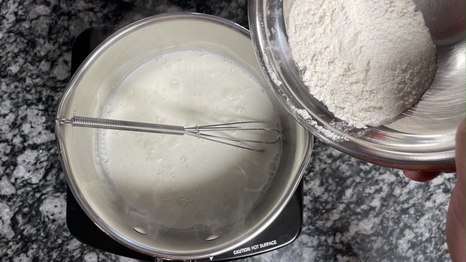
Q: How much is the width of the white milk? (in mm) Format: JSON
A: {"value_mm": 160}
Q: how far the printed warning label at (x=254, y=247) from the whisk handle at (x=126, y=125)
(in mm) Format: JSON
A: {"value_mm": 151}
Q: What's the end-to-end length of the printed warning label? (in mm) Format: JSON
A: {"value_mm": 38}
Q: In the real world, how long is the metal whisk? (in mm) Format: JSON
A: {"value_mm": 175}
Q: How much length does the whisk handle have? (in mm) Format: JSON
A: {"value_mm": 88}
